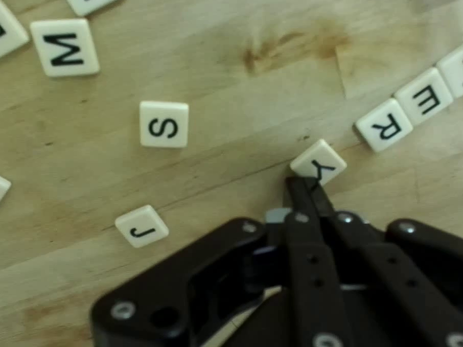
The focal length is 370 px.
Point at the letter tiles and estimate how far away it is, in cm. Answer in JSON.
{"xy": [163, 124], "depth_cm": 14.9}
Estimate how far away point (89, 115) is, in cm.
14.8
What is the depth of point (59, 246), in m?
0.183
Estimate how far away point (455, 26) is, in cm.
14.3
